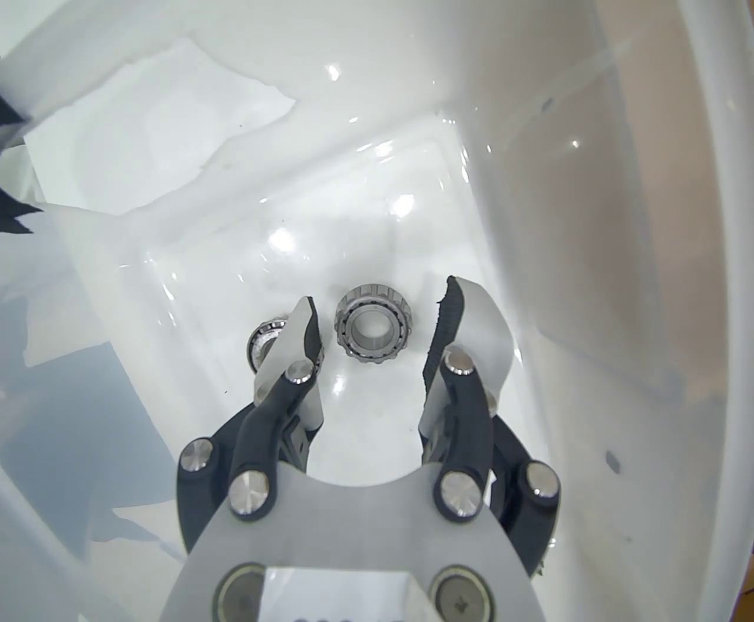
* **the smaller metal bushing at pixel [373, 316] distance from lens (cm):** 13.5
* **the smaller metal bushing at pixel [373, 316] grasp width (cm):** 3.6
